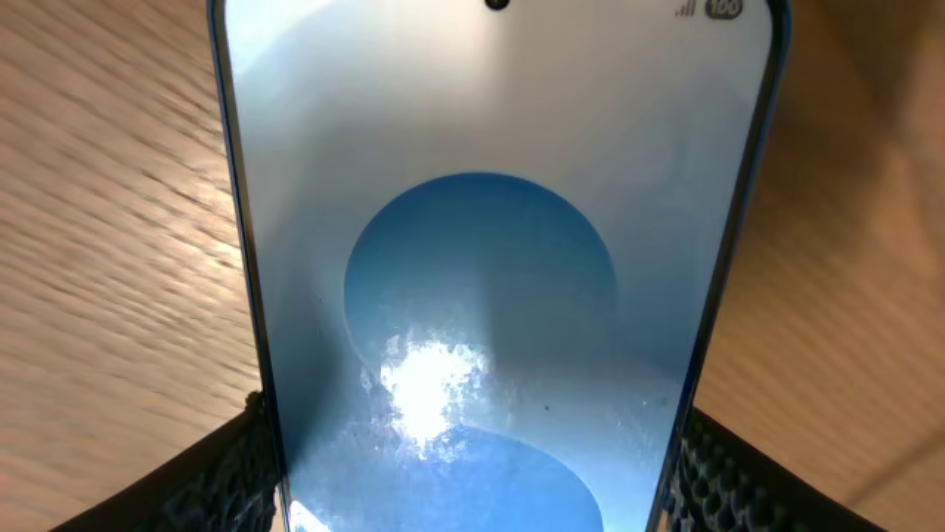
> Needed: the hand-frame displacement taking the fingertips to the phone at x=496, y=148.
Right: 4 mm, up: 56 mm and forward: 2 mm.
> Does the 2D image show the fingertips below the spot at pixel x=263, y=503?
No.
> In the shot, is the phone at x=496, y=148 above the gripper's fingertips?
Yes.
